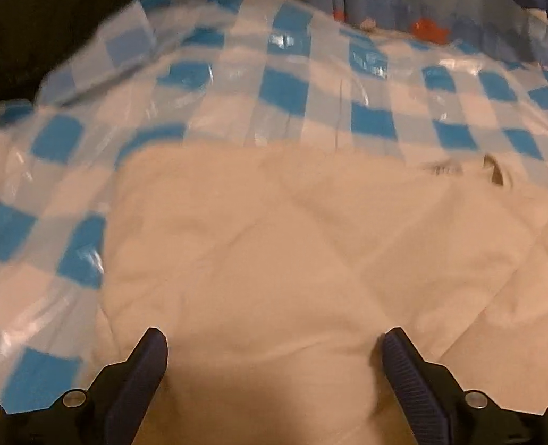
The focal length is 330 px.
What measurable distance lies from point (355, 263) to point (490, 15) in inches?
32.65

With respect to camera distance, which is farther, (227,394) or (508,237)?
(508,237)

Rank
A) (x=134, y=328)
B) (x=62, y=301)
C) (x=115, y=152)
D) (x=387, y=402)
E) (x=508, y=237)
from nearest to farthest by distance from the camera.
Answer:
(x=387, y=402) → (x=134, y=328) → (x=508, y=237) → (x=62, y=301) → (x=115, y=152)

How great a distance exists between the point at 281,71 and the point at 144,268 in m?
0.30

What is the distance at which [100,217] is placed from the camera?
23.0 centimetres

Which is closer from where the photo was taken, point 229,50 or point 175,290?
point 175,290

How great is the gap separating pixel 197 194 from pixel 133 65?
0.30 metres

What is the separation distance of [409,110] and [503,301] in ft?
1.02

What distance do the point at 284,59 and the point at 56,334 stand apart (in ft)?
1.22

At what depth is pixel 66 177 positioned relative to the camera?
0.822 ft

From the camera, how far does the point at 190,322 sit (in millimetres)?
128

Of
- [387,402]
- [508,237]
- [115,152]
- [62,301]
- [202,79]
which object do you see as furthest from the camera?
[202,79]

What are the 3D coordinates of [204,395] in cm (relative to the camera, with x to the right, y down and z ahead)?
(-2.6, 6.5, 10.9)

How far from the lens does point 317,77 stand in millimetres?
370

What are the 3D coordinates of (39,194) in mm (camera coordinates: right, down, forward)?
(-207, -29, 236)

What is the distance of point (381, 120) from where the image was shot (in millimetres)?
361

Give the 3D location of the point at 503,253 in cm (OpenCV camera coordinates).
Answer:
(12.5, 1.4, 14.7)

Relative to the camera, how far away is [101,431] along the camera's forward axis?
60 millimetres

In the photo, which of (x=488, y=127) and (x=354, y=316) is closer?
(x=354, y=316)

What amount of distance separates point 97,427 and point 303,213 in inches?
5.05

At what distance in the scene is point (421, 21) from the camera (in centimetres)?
61.8

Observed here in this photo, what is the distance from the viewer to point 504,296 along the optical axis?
131mm

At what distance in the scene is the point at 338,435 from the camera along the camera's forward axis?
99 millimetres
